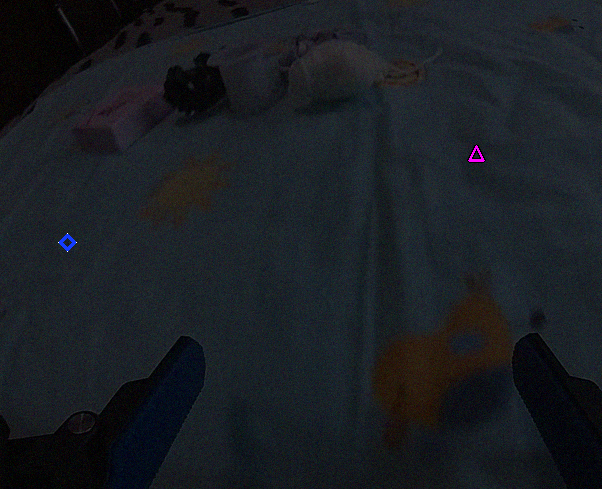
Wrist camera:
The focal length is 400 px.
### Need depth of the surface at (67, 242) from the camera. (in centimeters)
23.2 centimeters

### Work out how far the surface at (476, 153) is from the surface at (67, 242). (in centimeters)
24.9 centimeters

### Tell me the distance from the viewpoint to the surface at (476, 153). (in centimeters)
17.6 centimeters

